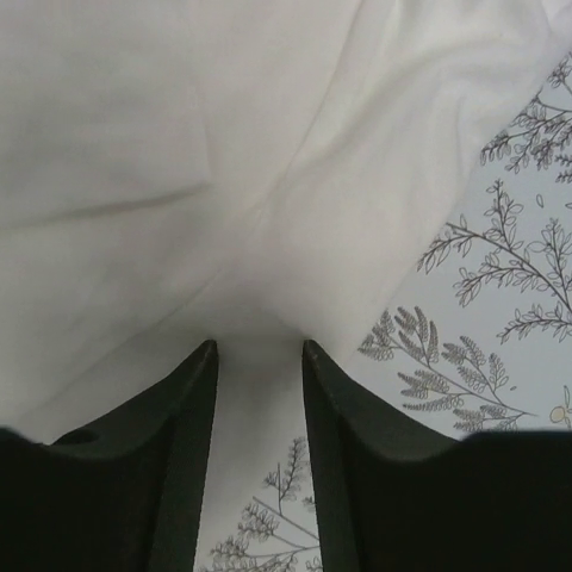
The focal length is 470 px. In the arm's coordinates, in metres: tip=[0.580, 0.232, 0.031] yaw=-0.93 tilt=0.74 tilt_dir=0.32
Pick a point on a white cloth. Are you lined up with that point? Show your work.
White cloth: at (125, 181)
Spot straight below the gripper: (258, 351)
Gap right in the picture: about -0.038 m
Gap up in the picture: about 0.052 m
Picture right, in the arm's axes = (cos(yaw), sin(yaw)) = (cos(-0.93), sin(-0.93)) = (0.598, -0.802)
Picture up, in the arm's axes = (-sin(yaw), cos(yaw)) = (0.802, 0.598)
Move = gap right * picture right + gap up * picture up = -0.038 * (0.598, -0.802) + 0.052 * (0.802, 0.598) = (0.019, 0.062) m
Goal = tip + move = (0.580, 0.232) + (0.019, 0.062) = (0.599, 0.294) m
Distance to move = sqrt(0.019^2 + 0.062^2) = 0.065 m
Lined up (within 0.02 m)? 0.065 >= 0.02, so no
